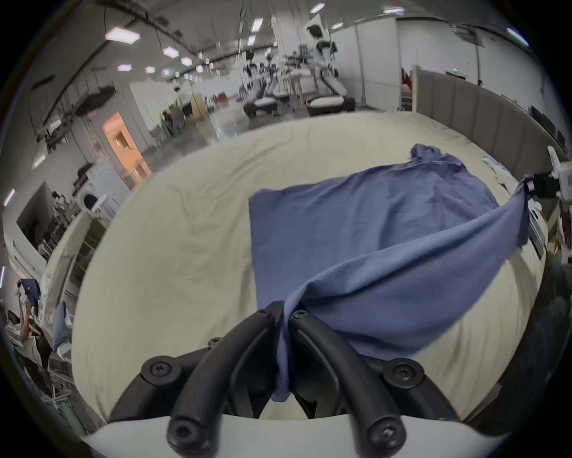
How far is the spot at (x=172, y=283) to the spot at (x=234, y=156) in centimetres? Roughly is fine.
50 centimeters.
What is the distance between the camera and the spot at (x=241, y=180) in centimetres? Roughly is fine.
45 centimeters.
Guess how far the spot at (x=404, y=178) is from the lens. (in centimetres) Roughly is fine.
29 centimeters.
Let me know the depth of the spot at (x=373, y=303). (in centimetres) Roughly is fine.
15 centimeters.
